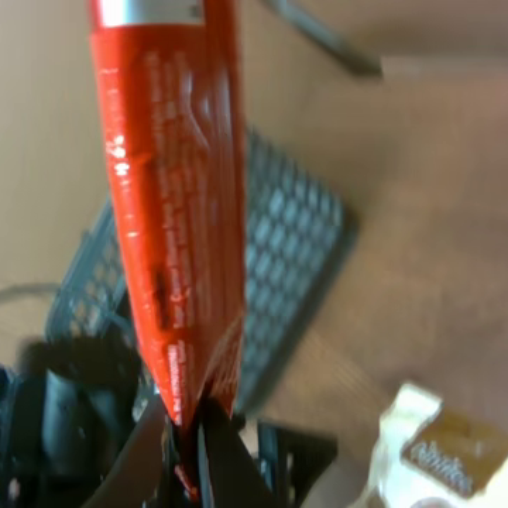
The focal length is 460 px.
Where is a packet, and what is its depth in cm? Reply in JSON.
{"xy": [162, 41], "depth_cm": 6.6}
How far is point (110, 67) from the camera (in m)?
0.067
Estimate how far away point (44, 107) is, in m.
0.807
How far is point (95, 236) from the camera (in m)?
0.753
